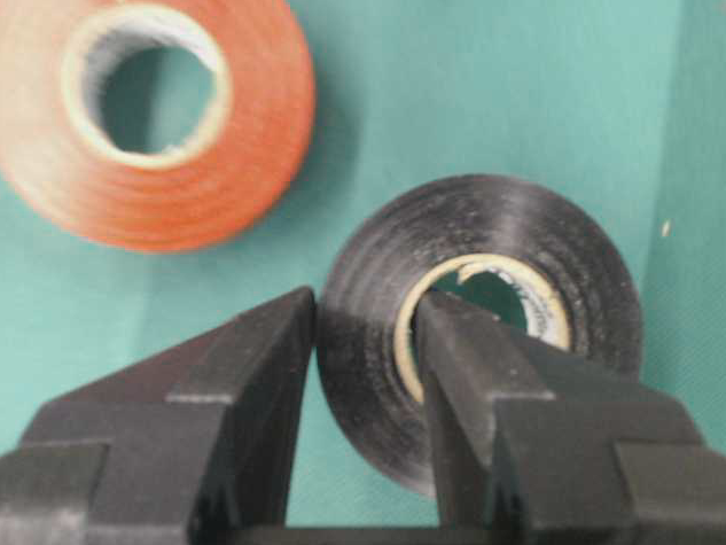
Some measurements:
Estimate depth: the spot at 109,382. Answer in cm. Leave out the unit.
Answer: 9.5
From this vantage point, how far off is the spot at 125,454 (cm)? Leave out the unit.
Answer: 7.9
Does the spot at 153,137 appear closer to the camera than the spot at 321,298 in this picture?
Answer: no
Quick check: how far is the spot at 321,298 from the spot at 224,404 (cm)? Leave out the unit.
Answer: 6.1
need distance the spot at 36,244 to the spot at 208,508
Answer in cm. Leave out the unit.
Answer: 12.1
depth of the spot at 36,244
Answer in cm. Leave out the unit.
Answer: 18.2
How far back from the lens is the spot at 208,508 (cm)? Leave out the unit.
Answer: 8.4
